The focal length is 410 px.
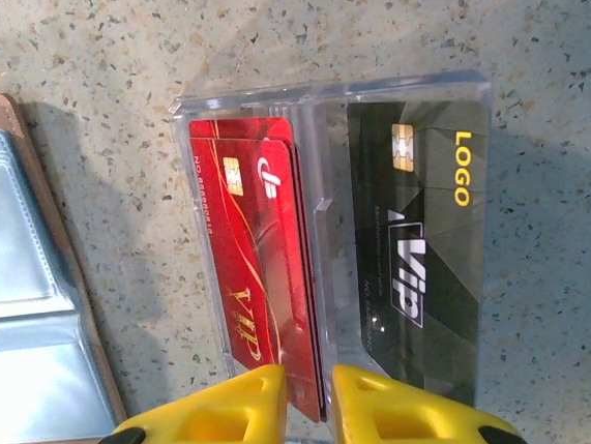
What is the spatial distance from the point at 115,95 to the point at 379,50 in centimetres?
9.0

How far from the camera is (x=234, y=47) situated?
134mm

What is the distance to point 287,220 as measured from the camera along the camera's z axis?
0.338ft

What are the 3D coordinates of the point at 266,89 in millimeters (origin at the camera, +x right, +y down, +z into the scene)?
(-10, -44, 136)

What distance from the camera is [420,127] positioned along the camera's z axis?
0.296 ft

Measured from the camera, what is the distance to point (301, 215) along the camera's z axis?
99 mm

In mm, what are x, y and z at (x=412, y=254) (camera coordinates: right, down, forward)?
(30, 8, 103)

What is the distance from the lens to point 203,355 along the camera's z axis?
173mm

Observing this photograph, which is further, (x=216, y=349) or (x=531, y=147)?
(x=216, y=349)

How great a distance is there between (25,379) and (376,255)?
0.516 feet

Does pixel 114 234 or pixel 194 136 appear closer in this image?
pixel 194 136

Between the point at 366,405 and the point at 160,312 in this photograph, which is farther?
the point at 160,312

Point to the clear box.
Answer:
[332, 90]

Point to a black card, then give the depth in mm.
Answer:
(415, 261), 102 mm

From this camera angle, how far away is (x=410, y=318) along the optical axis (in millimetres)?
110

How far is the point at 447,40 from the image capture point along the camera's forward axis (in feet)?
0.426

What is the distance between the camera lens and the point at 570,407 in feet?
0.564

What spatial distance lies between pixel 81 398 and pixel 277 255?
0.126 meters

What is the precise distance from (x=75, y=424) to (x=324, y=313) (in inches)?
5.65
